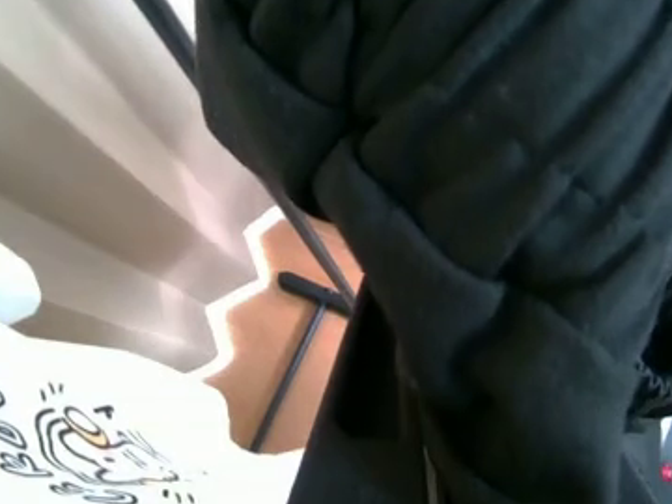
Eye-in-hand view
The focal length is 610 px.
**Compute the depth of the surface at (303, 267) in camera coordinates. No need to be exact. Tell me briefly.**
Around 136 centimetres.

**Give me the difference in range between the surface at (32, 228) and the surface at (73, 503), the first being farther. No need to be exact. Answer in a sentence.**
The surface at (32, 228) is 34 centimetres farther back.

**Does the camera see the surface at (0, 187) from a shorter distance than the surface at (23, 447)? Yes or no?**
no

